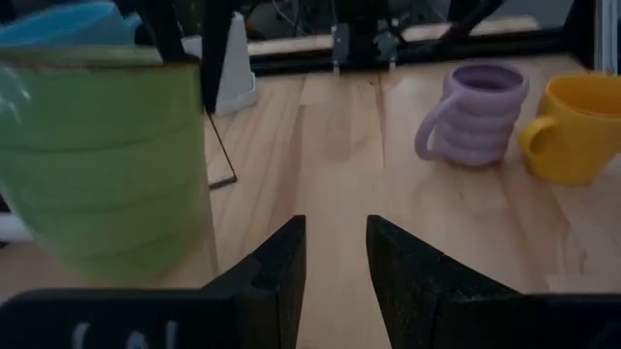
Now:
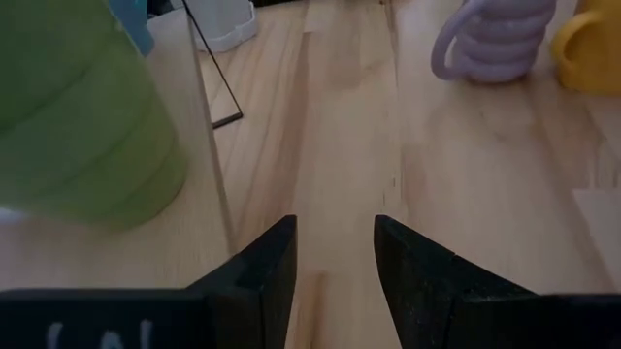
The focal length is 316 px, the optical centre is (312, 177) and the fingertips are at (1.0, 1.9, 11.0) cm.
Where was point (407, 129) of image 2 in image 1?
[392, 203]
